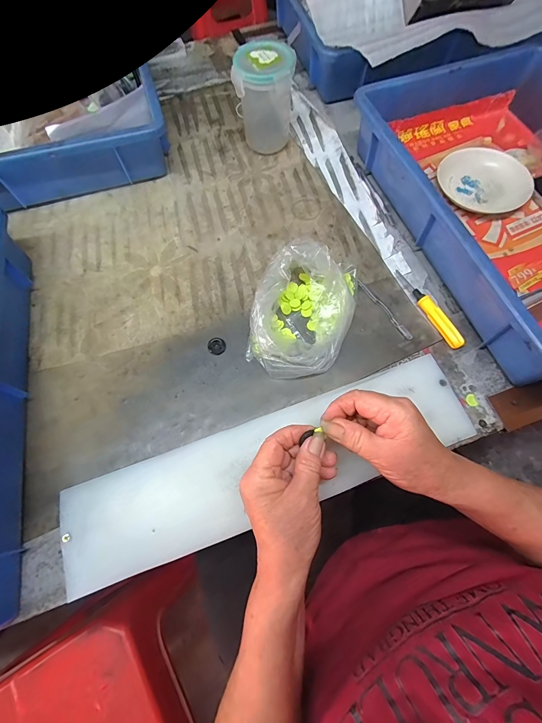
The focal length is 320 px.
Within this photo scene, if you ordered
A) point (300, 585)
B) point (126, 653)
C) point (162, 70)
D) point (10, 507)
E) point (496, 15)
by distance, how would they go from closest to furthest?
1. point (300, 585)
2. point (10, 507)
3. point (126, 653)
4. point (496, 15)
5. point (162, 70)

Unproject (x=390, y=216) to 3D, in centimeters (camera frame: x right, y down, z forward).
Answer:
(16.2, -19.7, 43.1)

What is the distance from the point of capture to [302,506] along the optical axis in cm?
23.2

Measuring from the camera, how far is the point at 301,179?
1.504ft

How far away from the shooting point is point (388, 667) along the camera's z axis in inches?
8.05

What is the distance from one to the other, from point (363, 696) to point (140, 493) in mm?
226

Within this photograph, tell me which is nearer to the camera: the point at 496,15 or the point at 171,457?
the point at 171,457

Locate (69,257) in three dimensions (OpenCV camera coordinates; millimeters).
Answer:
(-265, -137, 417)

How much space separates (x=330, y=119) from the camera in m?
0.494

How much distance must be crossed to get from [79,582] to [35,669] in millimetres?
253

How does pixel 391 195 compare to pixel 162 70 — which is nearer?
pixel 391 195

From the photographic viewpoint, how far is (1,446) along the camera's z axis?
0.290 m

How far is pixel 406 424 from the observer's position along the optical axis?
23.9 centimetres

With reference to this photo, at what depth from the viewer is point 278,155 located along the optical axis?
47.6 cm

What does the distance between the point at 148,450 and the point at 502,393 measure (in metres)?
0.374

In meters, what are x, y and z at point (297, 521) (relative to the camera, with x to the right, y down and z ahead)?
(0.019, 0.115, 0.228)

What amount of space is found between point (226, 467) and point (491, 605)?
222mm

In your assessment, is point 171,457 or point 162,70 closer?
point 171,457

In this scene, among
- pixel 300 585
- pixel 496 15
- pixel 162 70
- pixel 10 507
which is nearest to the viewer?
pixel 300 585

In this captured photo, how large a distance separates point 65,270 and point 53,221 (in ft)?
0.279

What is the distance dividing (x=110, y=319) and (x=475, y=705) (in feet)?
1.449

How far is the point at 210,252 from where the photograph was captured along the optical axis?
1.367ft

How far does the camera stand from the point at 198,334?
14.75 inches
